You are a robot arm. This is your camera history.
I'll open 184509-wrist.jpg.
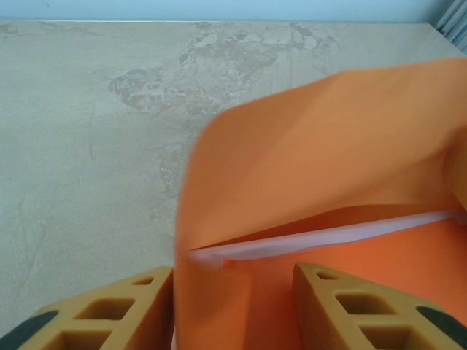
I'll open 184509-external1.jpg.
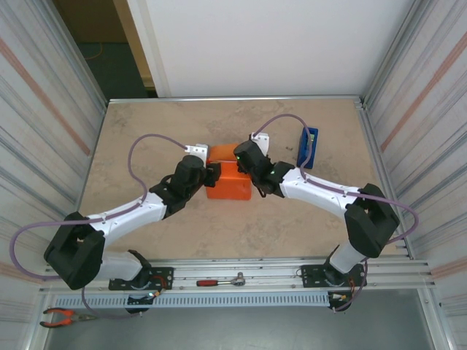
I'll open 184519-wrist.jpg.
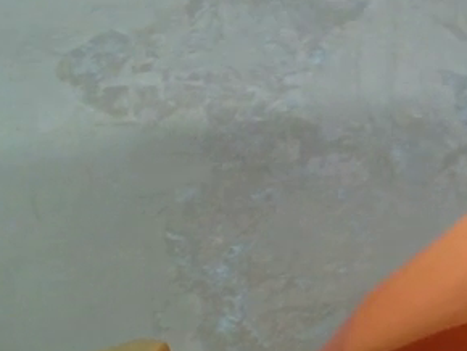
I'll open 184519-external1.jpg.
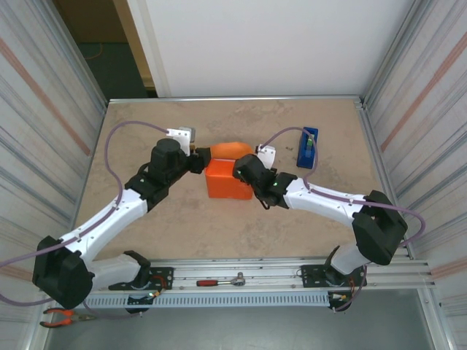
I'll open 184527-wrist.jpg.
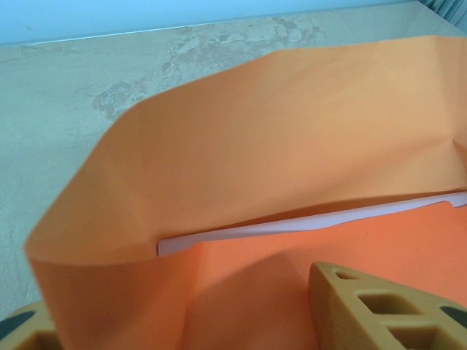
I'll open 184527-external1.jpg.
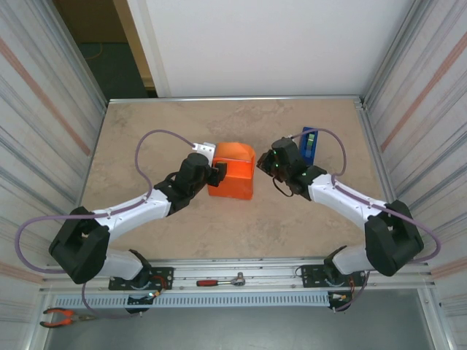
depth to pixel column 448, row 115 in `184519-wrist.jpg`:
44.2 cm
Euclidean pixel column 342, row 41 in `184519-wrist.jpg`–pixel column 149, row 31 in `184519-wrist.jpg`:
14.3 cm
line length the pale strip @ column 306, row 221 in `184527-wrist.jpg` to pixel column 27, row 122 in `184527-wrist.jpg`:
33.7 cm
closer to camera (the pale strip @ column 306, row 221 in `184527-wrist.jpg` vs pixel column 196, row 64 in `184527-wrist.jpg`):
The pale strip @ column 306, row 221 in `184527-wrist.jpg`
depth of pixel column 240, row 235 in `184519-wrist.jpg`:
36.5 cm
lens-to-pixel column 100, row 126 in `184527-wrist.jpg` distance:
32.1 cm
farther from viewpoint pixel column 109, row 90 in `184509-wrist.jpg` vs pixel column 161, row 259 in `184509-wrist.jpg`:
Pixel column 109, row 90 in `184509-wrist.jpg`
